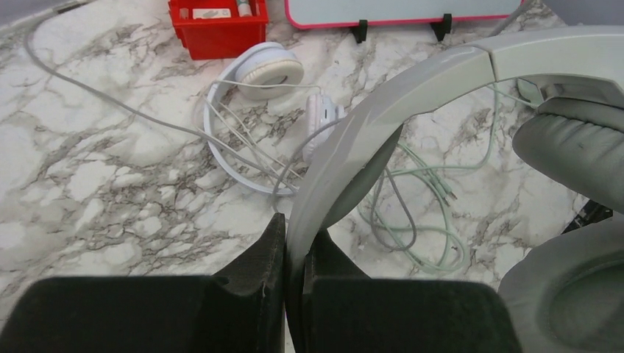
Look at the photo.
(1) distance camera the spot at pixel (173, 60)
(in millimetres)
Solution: about 461 millimetres
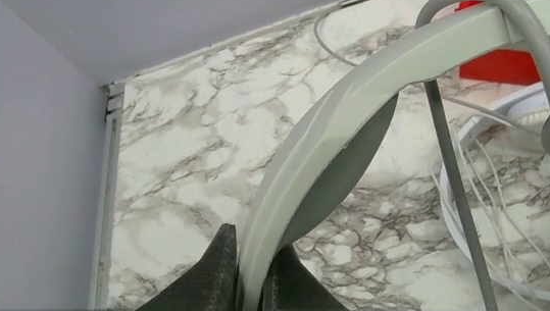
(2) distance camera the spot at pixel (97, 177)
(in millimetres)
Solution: about 670 millimetres
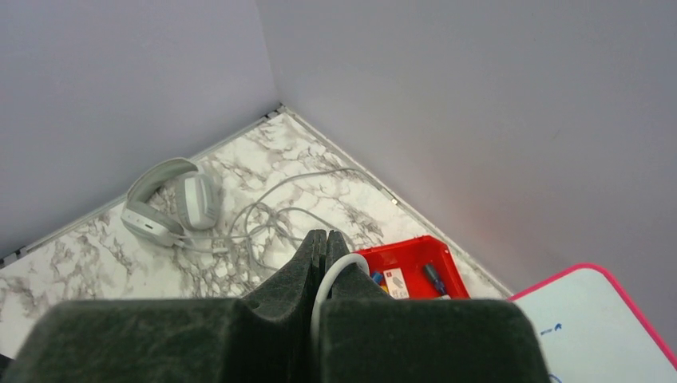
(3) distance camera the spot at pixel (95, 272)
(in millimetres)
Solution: about 649 millimetres
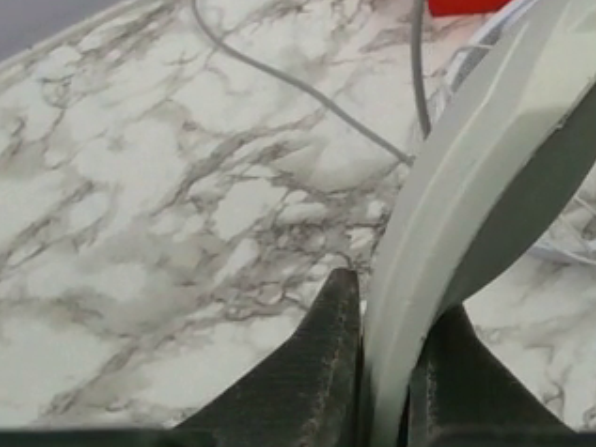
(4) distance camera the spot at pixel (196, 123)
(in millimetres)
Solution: about 667 millimetres
